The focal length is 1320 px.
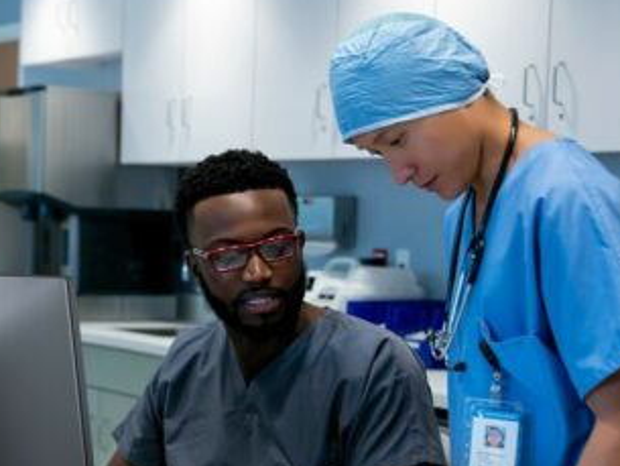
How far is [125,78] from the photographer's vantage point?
5.12 meters

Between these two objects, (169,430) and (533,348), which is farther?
(169,430)

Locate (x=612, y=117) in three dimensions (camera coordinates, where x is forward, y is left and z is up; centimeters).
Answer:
(334, -74, 28)

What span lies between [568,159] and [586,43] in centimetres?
186

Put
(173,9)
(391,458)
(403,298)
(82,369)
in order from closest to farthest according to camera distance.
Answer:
(82,369) → (391,458) → (403,298) → (173,9)

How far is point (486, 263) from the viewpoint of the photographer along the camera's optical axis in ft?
5.52

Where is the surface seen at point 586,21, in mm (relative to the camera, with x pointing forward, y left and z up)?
(3401, -687, 527)

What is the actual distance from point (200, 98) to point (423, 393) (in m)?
2.91

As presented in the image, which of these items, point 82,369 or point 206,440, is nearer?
point 82,369

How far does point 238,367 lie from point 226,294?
13cm

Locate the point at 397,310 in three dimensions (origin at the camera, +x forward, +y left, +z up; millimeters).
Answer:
(3963, -259, -231)

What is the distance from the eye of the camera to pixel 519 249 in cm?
163

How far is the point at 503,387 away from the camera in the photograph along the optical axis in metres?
1.64

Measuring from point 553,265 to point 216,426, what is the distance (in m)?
0.64

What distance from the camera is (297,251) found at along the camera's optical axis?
199 cm

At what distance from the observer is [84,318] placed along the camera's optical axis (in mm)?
5058

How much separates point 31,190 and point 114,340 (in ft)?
3.58

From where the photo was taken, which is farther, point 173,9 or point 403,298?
point 173,9

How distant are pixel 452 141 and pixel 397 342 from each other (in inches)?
17.0

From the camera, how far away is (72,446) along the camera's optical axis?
1.45 meters

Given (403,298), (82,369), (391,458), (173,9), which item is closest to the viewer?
(82,369)

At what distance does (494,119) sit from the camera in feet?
5.65

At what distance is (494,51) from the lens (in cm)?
361
